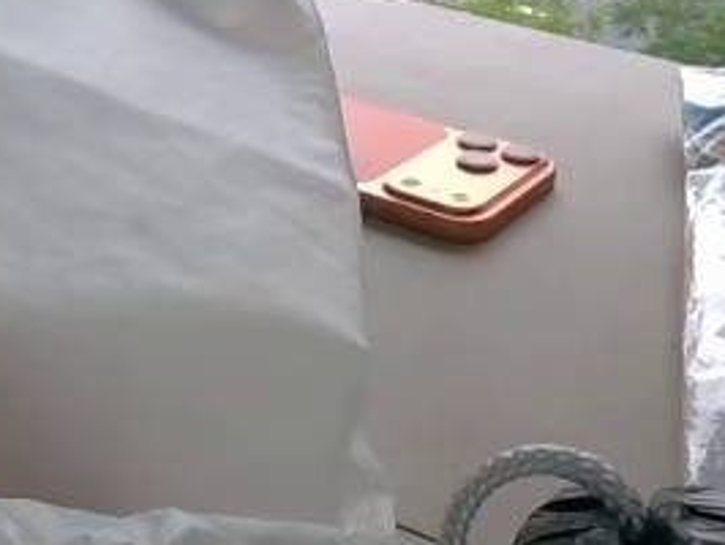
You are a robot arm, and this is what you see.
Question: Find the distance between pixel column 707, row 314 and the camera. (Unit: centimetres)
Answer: 31.4 centimetres

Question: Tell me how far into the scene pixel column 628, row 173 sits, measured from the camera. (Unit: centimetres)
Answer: 42.0 centimetres

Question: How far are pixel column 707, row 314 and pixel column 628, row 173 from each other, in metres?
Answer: 0.117 metres

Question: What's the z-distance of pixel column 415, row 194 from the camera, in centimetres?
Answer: 39.1 centimetres

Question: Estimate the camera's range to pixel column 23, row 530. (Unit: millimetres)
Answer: 104 millimetres

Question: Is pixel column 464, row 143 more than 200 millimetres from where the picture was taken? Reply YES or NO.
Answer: YES

